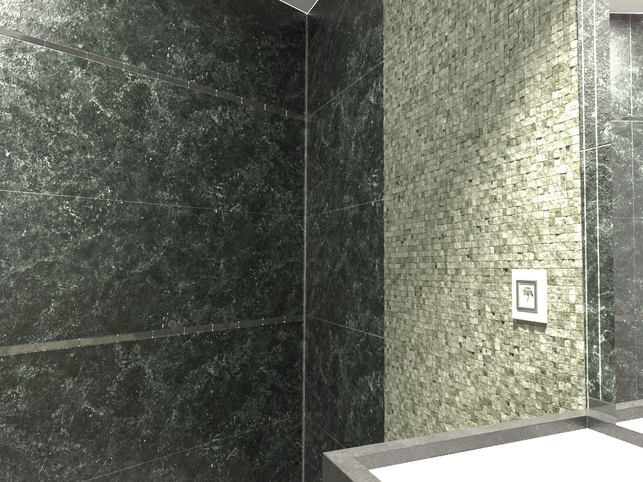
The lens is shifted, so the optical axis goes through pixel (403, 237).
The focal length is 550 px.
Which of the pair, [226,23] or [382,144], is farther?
[226,23]

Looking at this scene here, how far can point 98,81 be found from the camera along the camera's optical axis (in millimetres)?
2200

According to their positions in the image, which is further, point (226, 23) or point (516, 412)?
point (226, 23)

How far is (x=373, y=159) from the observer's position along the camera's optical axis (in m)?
2.28

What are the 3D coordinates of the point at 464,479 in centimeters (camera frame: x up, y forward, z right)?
(-44, 101, 11)

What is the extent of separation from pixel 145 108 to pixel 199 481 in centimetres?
169

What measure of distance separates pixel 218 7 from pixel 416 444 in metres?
2.44

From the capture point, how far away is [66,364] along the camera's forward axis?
2079 mm

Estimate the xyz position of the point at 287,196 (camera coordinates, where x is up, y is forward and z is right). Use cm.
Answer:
(22, 300, -64)

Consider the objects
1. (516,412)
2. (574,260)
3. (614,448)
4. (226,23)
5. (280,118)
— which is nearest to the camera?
(614,448)

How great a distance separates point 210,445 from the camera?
2.57m

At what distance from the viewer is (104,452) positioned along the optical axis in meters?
2.18

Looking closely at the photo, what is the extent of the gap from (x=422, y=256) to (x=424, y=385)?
1.44 ft

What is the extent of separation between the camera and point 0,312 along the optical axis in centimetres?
191

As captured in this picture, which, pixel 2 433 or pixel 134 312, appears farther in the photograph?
pixel 134 312

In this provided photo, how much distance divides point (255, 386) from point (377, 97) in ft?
5.18

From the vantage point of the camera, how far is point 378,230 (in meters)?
2.23

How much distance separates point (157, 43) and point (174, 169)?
55 centimetres

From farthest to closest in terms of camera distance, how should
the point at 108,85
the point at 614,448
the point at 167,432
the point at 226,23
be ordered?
1. the point at 226,23
2. the point at 167,432
3. the point at 108,85
4. the point at 614,448

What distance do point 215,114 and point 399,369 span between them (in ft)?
5.01

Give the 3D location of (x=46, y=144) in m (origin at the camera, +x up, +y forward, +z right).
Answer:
(0.35, 2.04, -1.33)

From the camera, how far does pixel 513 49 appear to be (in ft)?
4.84

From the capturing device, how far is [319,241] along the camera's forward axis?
288 cm
